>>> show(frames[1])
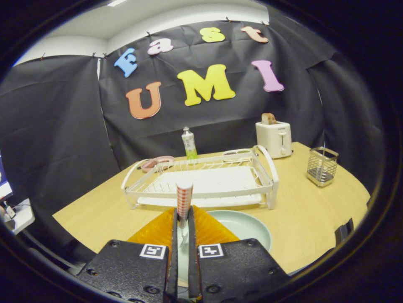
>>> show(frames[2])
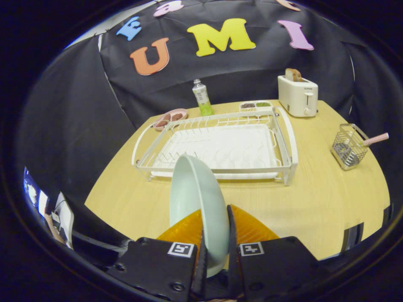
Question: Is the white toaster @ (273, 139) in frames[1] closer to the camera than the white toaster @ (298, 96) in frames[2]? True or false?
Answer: false

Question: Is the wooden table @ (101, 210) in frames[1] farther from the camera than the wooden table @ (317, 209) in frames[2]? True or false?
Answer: true

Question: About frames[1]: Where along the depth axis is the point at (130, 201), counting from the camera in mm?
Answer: 382 mm

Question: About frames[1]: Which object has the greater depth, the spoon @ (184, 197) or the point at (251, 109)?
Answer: the point at (251, 109)

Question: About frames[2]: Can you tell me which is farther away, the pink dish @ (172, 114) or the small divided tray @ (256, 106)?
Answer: the pink dish

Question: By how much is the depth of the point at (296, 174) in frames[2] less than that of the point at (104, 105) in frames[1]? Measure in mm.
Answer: 594 mm

